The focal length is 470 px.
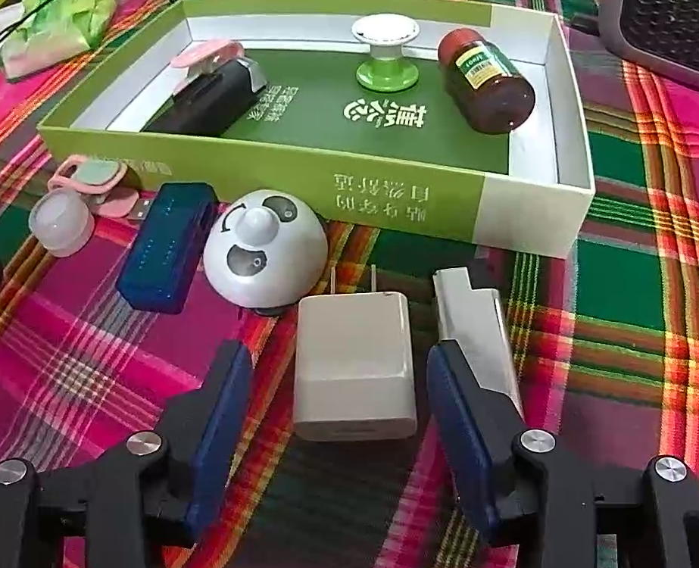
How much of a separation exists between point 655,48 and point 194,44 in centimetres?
31.0

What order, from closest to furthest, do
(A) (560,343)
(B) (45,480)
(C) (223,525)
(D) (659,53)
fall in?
(B) (45,480) < (C) (223,525) < (A) (560,343) < (D) (659,53)

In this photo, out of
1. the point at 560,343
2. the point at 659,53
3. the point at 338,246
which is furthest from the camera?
the point at 659,53

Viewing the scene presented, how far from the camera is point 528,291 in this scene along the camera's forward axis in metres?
0.156

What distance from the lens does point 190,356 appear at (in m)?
0.151

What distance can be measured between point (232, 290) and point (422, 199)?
0.232 ft

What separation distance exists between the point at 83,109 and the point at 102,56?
13.5cm

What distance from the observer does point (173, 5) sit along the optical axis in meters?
0.252

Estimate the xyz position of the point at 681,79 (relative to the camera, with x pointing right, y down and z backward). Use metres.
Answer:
(0.221, -0.126, -0.226)

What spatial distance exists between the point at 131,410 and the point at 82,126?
16.0 centimetres

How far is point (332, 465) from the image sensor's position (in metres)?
0.128

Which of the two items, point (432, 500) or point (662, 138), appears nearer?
point (432, 500)

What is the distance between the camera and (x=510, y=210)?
149 millimetres

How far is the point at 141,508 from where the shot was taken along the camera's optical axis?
0.064m

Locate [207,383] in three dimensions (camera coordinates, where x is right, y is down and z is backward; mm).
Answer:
(-31, 23, -100)

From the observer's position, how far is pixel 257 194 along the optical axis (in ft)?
0.536

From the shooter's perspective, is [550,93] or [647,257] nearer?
[647,257]

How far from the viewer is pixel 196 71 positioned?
0.223 m

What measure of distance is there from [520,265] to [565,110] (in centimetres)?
8.1

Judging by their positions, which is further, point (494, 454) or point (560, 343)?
point (560, 343)

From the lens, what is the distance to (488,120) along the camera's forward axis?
0.193 metres

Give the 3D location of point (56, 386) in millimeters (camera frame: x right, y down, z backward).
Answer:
(-107, 41, -144)

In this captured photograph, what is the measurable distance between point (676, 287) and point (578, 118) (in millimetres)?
77
